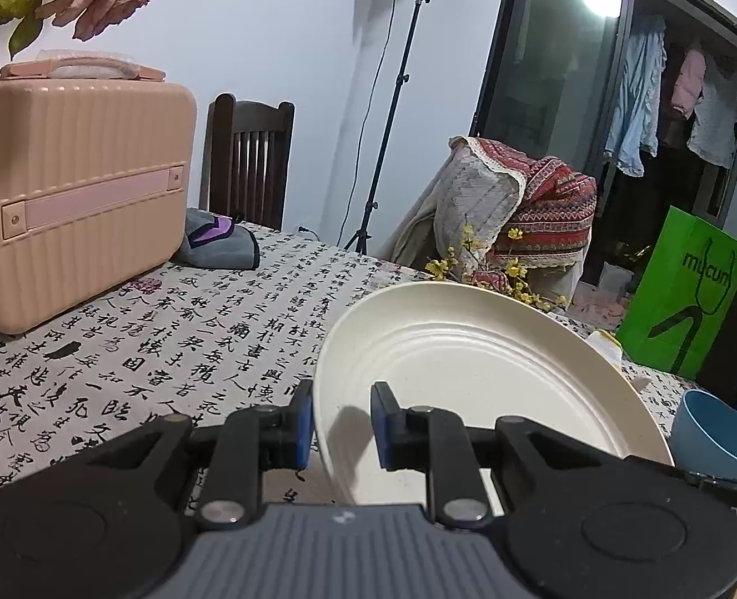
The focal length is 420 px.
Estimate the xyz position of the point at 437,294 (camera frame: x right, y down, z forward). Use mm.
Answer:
(38, -3, 228)

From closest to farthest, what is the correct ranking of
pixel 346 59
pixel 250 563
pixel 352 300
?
1. pixel 250 563
2. pixel 352 300
3. pixel 346 59

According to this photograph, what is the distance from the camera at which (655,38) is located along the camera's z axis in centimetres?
186.5

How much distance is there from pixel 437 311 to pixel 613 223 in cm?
387.6

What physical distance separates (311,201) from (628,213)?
10.124ft

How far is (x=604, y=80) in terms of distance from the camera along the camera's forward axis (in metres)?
1.693

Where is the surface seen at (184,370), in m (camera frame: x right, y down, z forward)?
(-0.169, 0.067, 0.354)

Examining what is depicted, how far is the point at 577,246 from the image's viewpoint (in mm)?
1135

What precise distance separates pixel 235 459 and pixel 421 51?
1920 millimetres

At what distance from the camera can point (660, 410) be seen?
1.619 ft

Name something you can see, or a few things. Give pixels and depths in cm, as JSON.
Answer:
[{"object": "big plate", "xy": [482, 379], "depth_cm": 21.1}, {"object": "table", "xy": [171, 352], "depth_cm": 37.2}]

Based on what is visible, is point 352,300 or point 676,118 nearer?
point 352,300

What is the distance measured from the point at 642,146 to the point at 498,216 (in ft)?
6.888

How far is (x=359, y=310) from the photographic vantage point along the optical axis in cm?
18.9

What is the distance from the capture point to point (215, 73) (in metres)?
0.754

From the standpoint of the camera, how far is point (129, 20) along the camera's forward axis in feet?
1.483

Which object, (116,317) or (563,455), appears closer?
(563,455)

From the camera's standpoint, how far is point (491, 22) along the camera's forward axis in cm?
161.1
